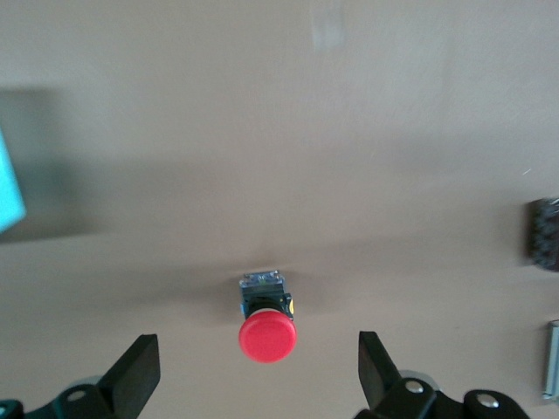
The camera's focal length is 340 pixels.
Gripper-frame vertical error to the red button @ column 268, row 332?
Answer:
Down: 2.1 cm.
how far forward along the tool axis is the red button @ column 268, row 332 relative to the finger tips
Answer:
~5.7 cm.
